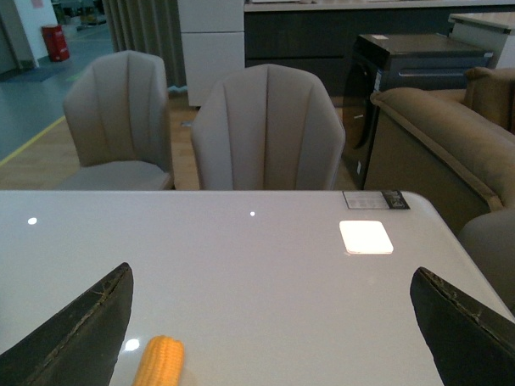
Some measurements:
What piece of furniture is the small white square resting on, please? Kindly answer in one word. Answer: Table
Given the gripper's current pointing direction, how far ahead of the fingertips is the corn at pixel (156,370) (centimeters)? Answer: To be level with the corn at pixel (156,370), the gripper must still advance 15.6 centimeters.
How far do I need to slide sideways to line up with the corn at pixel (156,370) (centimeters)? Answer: Measured left/right from the fingertips, the corn at pixel (156,370) sits 10.7 centimeters left.
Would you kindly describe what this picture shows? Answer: A white table with an orange, elongated item near its front edge and a small white square towards the right is seen between two dark gripper fingers, with seating and cabinets in the background.
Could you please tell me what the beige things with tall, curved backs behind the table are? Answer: Upholstered chairs
